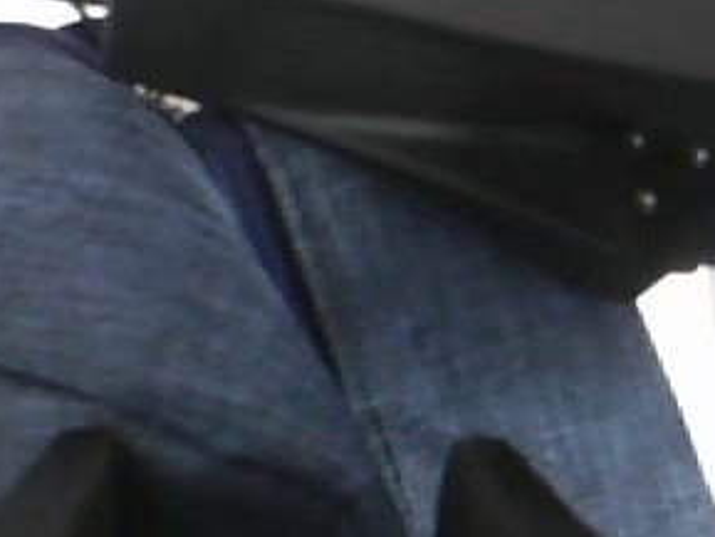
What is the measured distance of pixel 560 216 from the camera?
0.482 ft

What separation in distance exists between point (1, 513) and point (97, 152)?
0.043 metres

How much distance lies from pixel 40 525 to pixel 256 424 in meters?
0.026

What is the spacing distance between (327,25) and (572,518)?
5.4cm

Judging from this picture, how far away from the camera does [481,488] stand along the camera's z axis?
0.107 metres

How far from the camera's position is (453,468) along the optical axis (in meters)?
0.113

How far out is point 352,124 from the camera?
14.0 cm

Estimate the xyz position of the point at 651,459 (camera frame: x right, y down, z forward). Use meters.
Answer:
(0.036, 0.023, 0.153)

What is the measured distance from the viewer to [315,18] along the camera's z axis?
4.87 inches

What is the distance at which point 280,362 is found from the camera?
119 mm

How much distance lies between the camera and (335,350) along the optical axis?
0.135m

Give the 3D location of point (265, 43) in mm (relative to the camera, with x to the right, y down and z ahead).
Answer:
(-10, -24, 128)

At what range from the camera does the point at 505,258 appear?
149 mm

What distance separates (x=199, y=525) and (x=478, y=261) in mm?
51

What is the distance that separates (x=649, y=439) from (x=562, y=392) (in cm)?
1.3

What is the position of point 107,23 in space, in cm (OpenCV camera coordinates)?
(-2.7, -2.7, 13.1)

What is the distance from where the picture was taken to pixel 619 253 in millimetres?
148
